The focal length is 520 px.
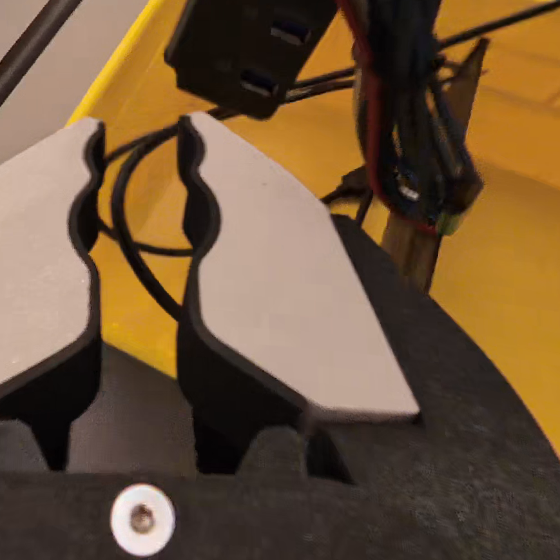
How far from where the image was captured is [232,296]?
0.081m

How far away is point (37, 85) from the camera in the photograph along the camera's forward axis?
0.289m

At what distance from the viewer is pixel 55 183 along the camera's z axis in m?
0.091

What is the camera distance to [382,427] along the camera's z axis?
7.3 cm

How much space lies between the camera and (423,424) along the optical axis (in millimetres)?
74

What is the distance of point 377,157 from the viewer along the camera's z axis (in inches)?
5.14

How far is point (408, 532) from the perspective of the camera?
6.0 centimetres

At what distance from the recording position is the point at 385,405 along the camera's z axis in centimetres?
7.4
